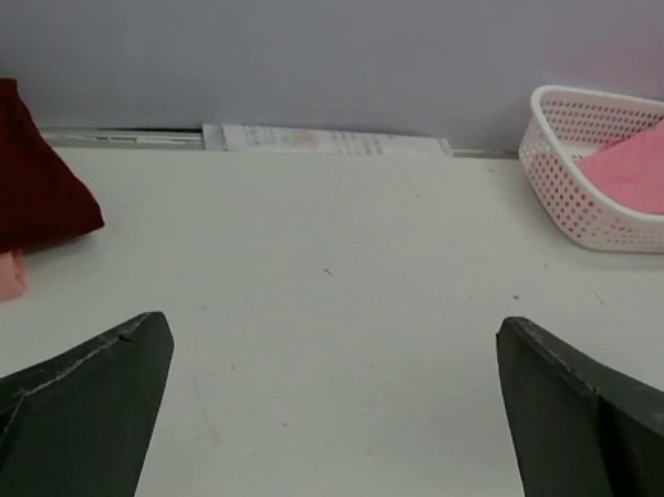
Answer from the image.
[request] What's the z-distance of pixel (390,159) from the camera (inches)?
[reply] 28.6 inches.
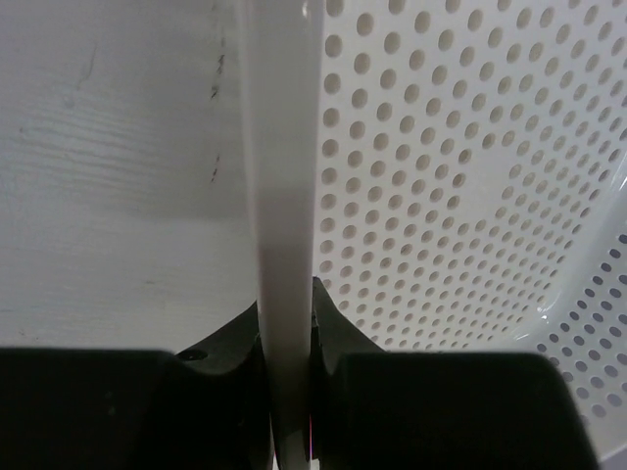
[request] What's the z-distance of pixel (353,187) from the camera (inches)?
[reply] 6.8 inches.
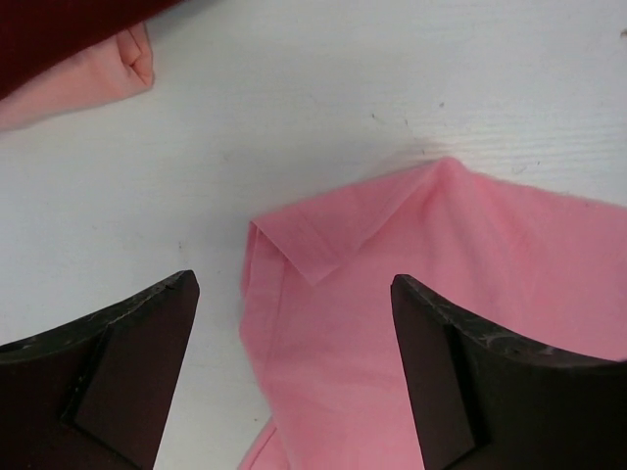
[request] What's the z-distance of pixel (151,164) from the camera (inches)?
[reply] 10.0 inches.
